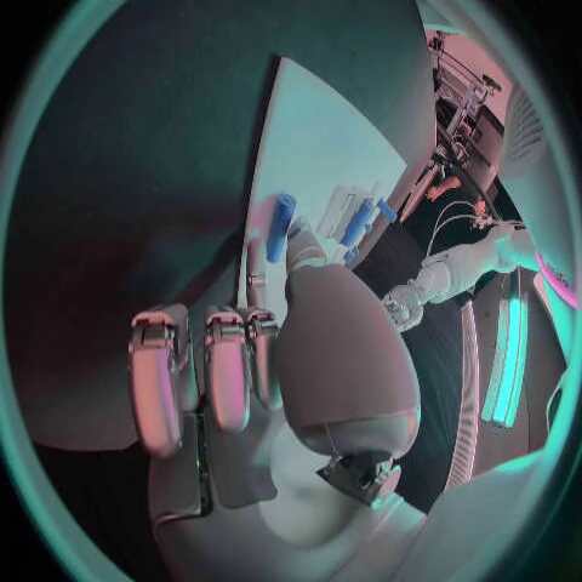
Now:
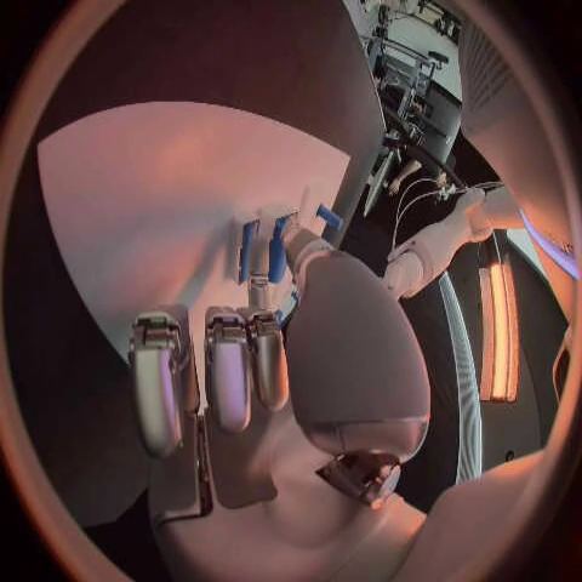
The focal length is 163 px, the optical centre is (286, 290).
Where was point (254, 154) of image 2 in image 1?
[361, 145]
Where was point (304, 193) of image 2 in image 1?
[374, 183]
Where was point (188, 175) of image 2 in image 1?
[333, 142]
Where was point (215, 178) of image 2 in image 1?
[342, 152]
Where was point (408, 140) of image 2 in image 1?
[453, 159]
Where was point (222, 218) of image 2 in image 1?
[335, 181]
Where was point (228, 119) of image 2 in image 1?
[359, 117]
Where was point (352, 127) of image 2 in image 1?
[413, 140]
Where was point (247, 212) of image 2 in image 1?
[346, 183]
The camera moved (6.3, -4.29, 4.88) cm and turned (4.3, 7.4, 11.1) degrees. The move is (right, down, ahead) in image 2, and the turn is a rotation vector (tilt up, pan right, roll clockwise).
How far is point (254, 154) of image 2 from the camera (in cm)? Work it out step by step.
In image 1: (361, 145)
Lens distortion: too large to triangulate
Estimated depth: about 10.8 cm
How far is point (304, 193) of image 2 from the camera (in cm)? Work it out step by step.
In image 1: (374, 183)
Lens distortion: too large to triangulate
Estimated depth: about 20.4 cm
